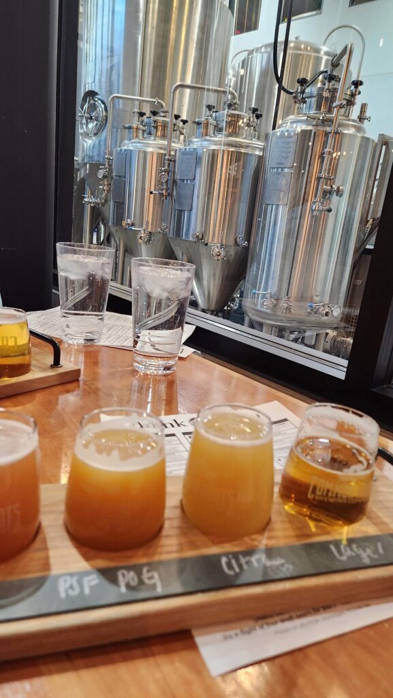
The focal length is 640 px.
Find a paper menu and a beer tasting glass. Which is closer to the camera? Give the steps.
Paper menu: pixel (109, 332), depth ≈ 82.7 cm
Beer tasting glass: pixel (116, 480), depth ≈ 43.9 cm
Comparison: 43.9 < 82.7
Closer to the camera: beer tasting glass
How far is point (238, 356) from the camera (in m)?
0.980
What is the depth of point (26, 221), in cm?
107.5
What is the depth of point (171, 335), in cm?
72.2
